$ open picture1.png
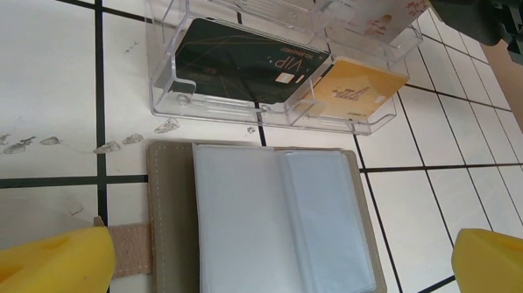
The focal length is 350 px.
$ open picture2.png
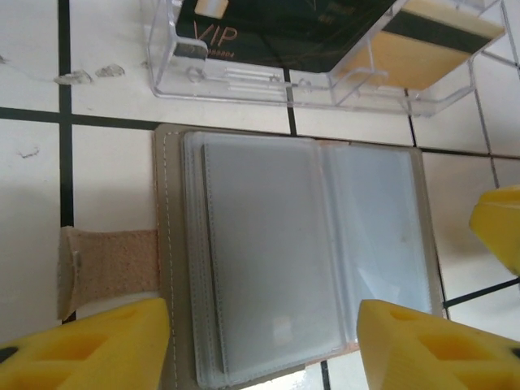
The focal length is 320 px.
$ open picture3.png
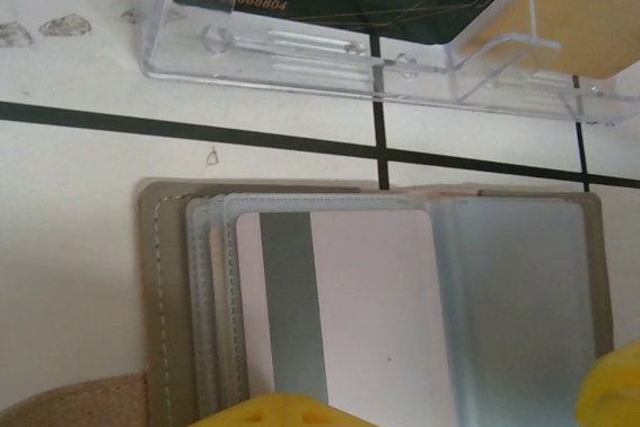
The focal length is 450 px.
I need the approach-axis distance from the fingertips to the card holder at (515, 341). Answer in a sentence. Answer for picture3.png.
Projected onto the approach axis, the distance from the fingertips to the card holder at (515, 341) comes to 4.1cm.

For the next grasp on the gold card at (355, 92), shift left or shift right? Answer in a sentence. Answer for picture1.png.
Compared with the jaws, the gold card at (355, 92) is off to the right.

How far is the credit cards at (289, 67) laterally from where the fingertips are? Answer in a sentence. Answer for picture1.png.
For the fingers to line up with the credit cards at (289, 67), the hand should shift 0.5cm to the right.

